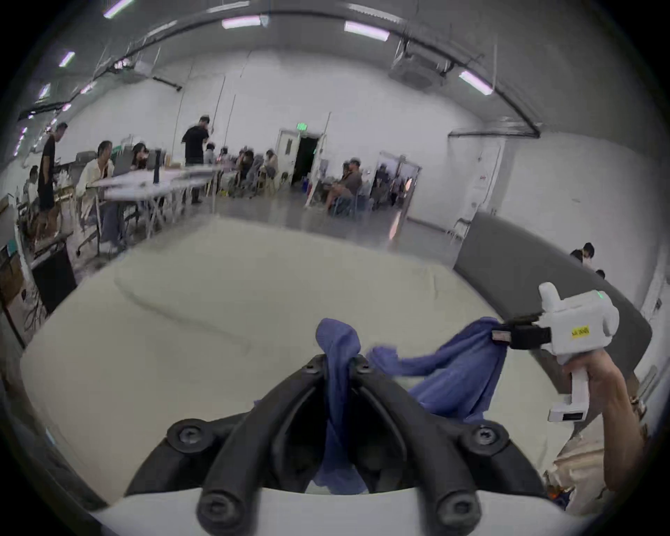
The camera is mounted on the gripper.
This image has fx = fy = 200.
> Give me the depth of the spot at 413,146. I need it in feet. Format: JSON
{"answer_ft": 19.5}
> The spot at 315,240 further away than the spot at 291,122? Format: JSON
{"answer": false}
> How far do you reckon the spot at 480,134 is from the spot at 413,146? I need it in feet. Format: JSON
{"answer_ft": 8.2}
